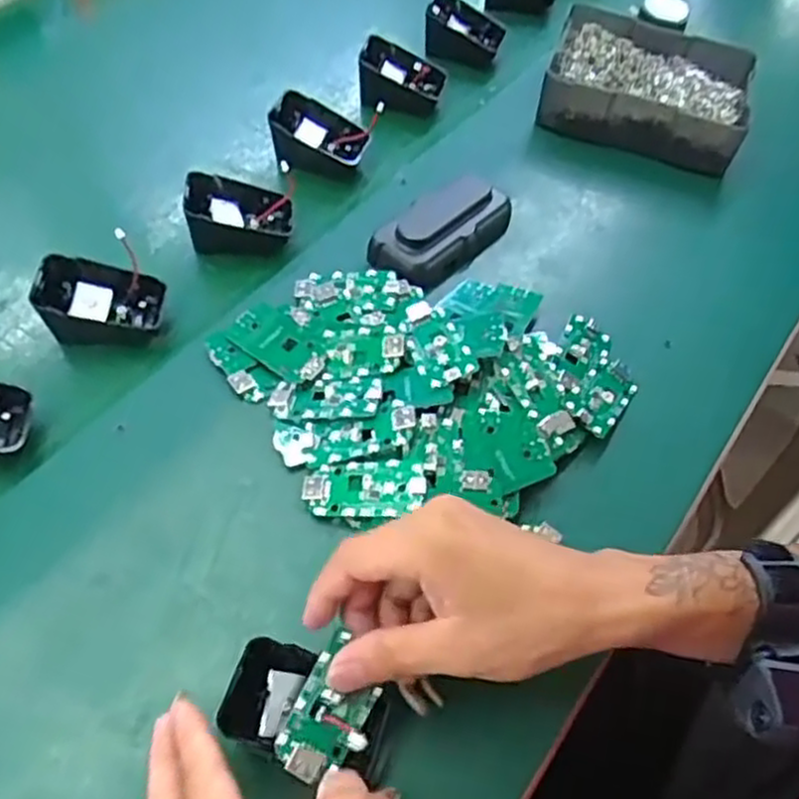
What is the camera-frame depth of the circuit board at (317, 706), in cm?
32.2
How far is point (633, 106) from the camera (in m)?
0.583
